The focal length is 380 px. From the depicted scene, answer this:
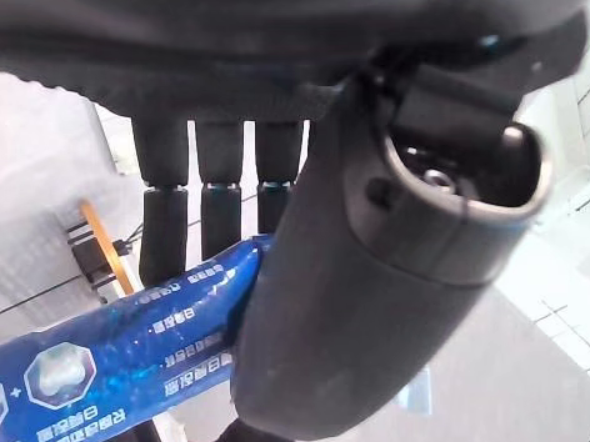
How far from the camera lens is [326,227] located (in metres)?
0.063

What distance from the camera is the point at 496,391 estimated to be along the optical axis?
3.888 ft

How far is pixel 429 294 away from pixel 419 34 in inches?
1.52

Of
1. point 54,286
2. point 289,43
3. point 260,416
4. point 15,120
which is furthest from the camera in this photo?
point 54,286

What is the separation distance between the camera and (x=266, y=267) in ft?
0.263

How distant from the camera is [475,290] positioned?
0.208 feet

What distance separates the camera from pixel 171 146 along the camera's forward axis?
12.5 centimetres

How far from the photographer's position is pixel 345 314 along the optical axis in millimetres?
69

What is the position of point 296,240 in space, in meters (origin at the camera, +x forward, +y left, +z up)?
(0.069, 0.000, -0.003)

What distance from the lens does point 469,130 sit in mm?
56

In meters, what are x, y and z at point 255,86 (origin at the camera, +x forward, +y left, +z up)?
(0.061, 0.006, 0.022)

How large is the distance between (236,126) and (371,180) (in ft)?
0.265

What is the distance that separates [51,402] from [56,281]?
599mm

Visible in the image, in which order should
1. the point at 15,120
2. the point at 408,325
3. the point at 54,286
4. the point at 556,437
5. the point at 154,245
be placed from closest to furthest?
the point at 408,325
the point at 154,245
the point at 15,120
the point at 54,286
the point at 556,437

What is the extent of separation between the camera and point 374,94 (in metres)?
0.056

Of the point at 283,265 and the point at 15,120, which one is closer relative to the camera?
the point at 283,265

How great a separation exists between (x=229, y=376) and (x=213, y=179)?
67 millimetres

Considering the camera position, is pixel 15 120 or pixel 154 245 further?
pixel 15 120

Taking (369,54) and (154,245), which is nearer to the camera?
(369,54)

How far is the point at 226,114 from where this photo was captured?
0.276 ft

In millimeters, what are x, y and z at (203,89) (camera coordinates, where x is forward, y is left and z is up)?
(62, 15, 22)

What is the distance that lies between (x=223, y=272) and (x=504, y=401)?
4.435ft
